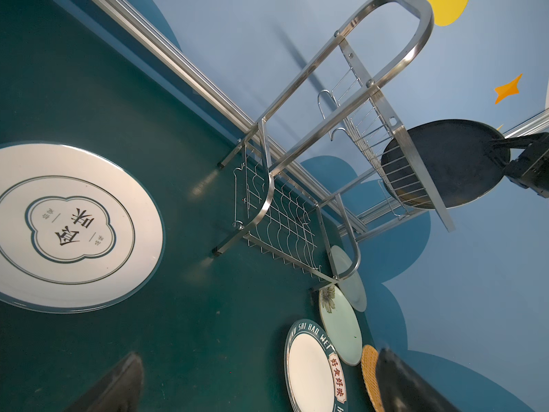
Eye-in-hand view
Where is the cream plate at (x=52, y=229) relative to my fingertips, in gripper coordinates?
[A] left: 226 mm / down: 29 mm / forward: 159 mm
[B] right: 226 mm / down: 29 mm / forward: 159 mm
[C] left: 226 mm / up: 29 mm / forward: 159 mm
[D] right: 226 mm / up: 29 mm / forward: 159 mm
[A]
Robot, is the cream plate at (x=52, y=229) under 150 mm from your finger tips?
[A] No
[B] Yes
[A]
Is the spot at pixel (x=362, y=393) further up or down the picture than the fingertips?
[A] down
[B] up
[A]
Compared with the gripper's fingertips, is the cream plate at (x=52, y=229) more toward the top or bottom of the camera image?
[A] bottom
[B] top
[B]
